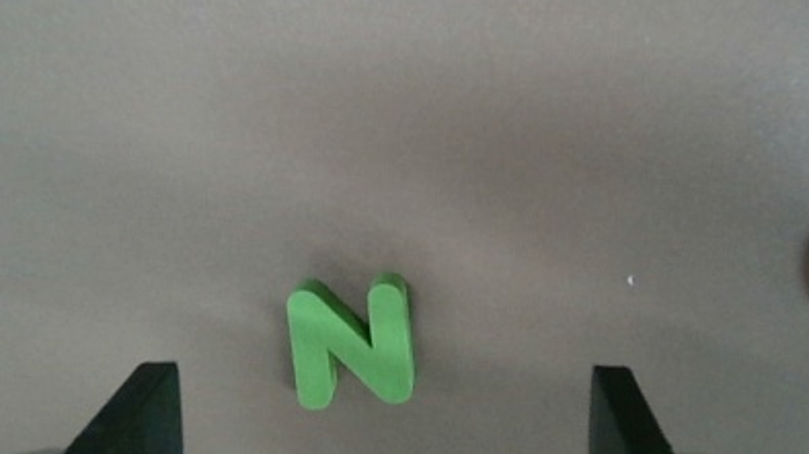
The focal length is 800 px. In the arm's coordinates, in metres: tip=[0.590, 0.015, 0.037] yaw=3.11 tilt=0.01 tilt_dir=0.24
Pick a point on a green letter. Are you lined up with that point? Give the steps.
Green letter: pixel (329, 333)
Going straight down, the gripper lands at: (394, 352)
Gap right in the picture ≈ -0.016 m
Gap up in the picture ≈ 0.005 m
Picture right, in the arm's axes = (cos(yaw), sin(yaw)) = (cos(3.11), sin(3.11)) = (-1.000, 0.032)
Picture up, in the arm's axes = (-sin(yaw), cos(yaw)) = (-0.032, -1.000)
Move = gap right × picture right + gap up × picture up = -0.016 × (-1.000, 0.032) + 0.005 × (-0.032, -1.000) = (0.016, -0.006) m
New position = tip + move = (0.590, 0.015) + (0.016, -0.006) = (0.606, 0.009) m
Distance to move = √(0.016² + (-0.006)²) = 0.017 m
Lined up (within 0.02 m)? 0.017 < 0.02, so yes
